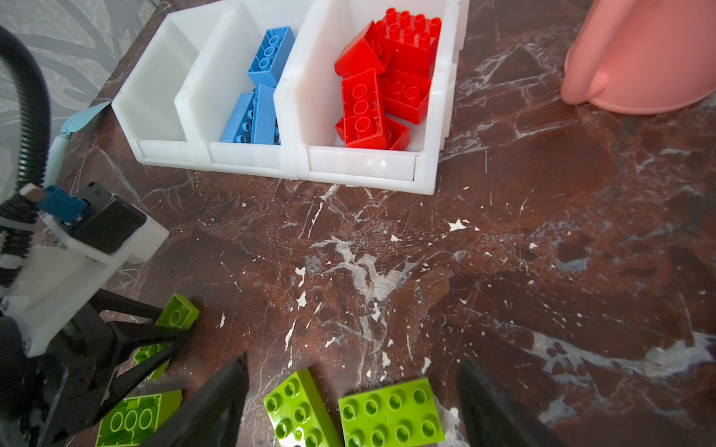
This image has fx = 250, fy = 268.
Measured from the camera, the surface at x=304, y=183 is 26.5 cm away.
The distance separating the surface at x=220, y=197 and the surface at x=109, y=113 is roughly 36.8 cm.
Measured point to point, the surface at x=304, y=183 and the surface at x=81, y=108 are 63.2 cm apart.
The scene depth at the surface at x=287, y=111 is 20.3 cm.
The estimated depth of the surface at x=457, y=179 from the camera is 21.5 cm.
The picture puts the surface at x=81, y=108 at a depth of 54.5 cm.
Measured from the camera, the closer of the surface at x=109, y=113 and the surface at x=220, y=197 is the surface at x=220, y=197.
The depth of the surface at x=214, y=203 is 29.6 cm.
